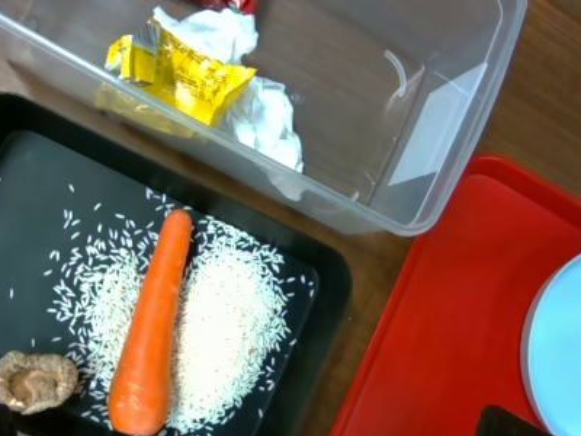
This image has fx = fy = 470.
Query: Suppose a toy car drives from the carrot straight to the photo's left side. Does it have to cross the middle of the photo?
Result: no
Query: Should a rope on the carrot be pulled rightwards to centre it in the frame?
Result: yes
